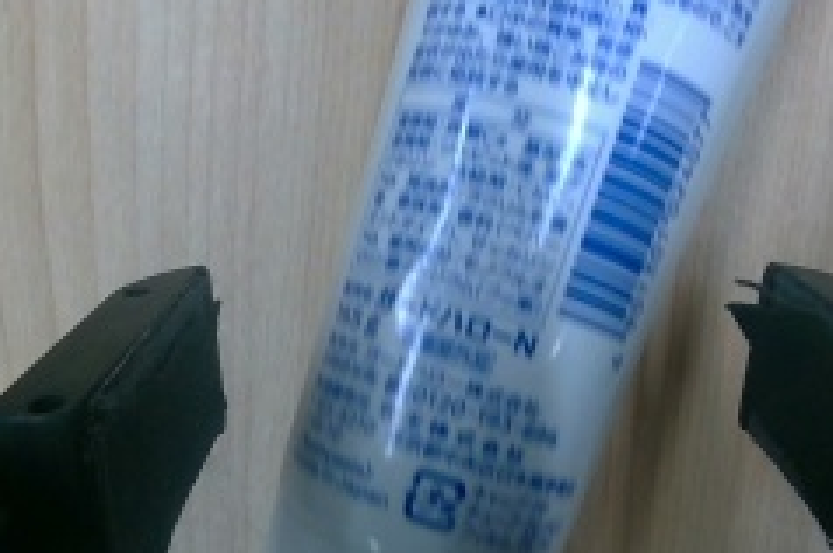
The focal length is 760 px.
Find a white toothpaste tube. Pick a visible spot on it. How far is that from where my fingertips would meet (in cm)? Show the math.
Where the fingertips would meet: at (502, 346), depth: about 11.2 cm
White toothpaste tube: at (596, 19), depth: about 8.9 cm
Ahead = object depth - fingertip depth = 8.9 - 11.2 = -2.3 cm
Right of the fingertips: about 0.9 cm
Down from the fingertips: about -3.9 cm
Distance = sqrt(ahead^2 + right^2 + down^2) = sqrt((-2.3)^2 + 0.9^2 + (-3.9)^2) = 4.6 cm
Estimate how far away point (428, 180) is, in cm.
9.2
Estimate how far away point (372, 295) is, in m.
0.095
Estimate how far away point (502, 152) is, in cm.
8.9
